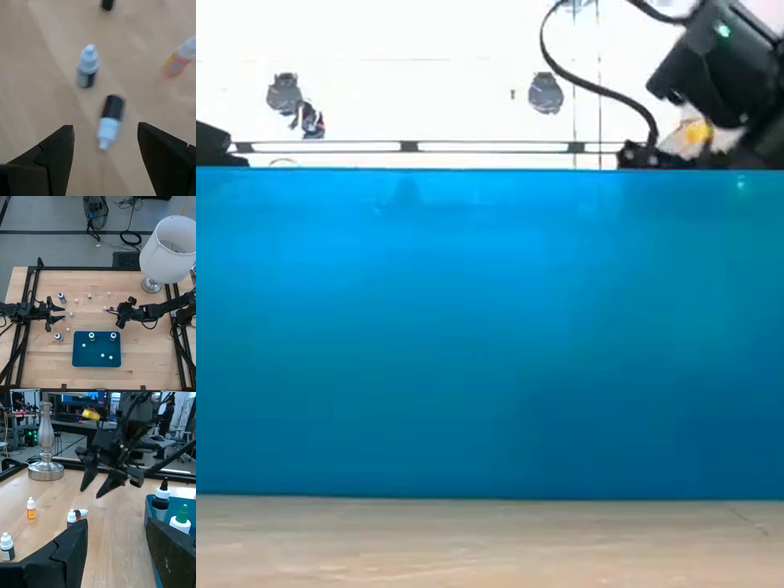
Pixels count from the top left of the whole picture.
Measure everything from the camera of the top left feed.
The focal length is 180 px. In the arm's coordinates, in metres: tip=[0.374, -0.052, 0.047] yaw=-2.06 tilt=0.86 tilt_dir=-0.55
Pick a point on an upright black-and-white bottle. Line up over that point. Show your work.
Upright black-and-white bottle: pixel (88, 66)
Spot straight below the gripper: (99, 146)
Error right in the picture ~ -0.012 m
Error up in the picture ~ 0.063 m
Picture right, in the arm's axes = (cos(yaw), sin(yaw)) = (cos(-2.06), sin(-2.06)) = (-0.470, -0.883)
Picture up, in the arm's axes = (-sin(yaw), cos(yaw)) = (0.883, -0.470)
Move = error right * picture right + error up * picture up = -0.012 * (-0.470, -0.883) + 0.063 * (0.883, -0.470) = (0.061, -0.019) m
Target = tip + move = (0.374, -0.052) + (0.061, -0.019) = (0.435, -0.071) m
Distance to move = sqrt(0.061**2 + (-0.019)**2) = 0.064 m
Lined up before the move (within 0.02 m)? 0.064 >= 0.02, so no
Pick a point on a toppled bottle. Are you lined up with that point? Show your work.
Toppled bottle: pixel (109, 121)
Spot straight below the gripper: (99, 146)
Error right in the picture ~ 0.008 m
Error up in the picture ~ 0.020 m
Picture right, in the arm's axes = (cos(yaw), sin(yaw)) = (cos(-2.06), sin(-2.06)) = (-0.470, -0.883)
Picture up, in the arm's axes = (-sin(yaw), cos(yaw)) = (0.883, -0.470)
Move = error right * picture right + error up * picture up = 0.008 * (-0.470, -0.883) + 0.020 * (0.883, -0.470) = (0.014, -0.016) m
Target = tip + move = (0.374, -0.052) + (0.014, -0.016) = (0.388, -0.068) m
Distance to move = sqrt(0.014**2 + (-0.016)**2) = 0.021 m
Lined up (within 0.02 m)? 0.021 >= 0.02, so no
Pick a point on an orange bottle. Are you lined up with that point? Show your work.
Orange bottle: pixel (180, 54)
Spot straight below the gripper: (99, 146)
Error right in the picture ~ 0.081 m
Error up in the picture ~ 0.086 m
Picture right, in the arm's axes = (cos(yaw), sin(yaw)) = (cos(-2.06), sin(-2.06)) = (-0.470, -0.883)
Picture up, in the arm's axes = (-sin(yaw), cos(yaw)) = (0.883, -0.470)
Move = error right * picture right + error up * picture up = 0.081 * (-0.470, -0.883) + 0.086 * (0.883, -0.470) = (0.038, -0.112) m
Target = tip + move = (0.374, -0.052) + (0.038, -0.112) = (0.412, -0.164) m
Distance to move = sqrt(0.038**2 + (-0.112)**2) = 0.118 m
Lined up (within 0.02 m)? 0.118 >= 0.02, so no
